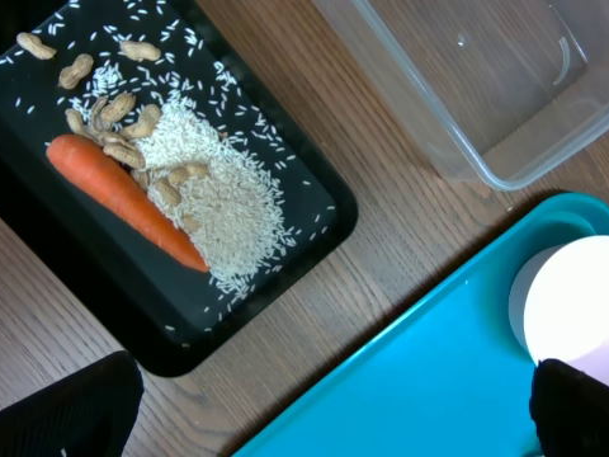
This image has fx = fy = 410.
Someone faces the lens and wants the carrot at (x=86, y=166). Starting from the cup at (x=591, y=298), which way should they reach, their right or left?
1) left 2) right
-> 2) right
If you flipped this picture across its vertical axis, on which side of the cup at (x=591, y=298) would the carrot at (x=86, y=166) be: left or right?
1) left 2) right
-> 2) right
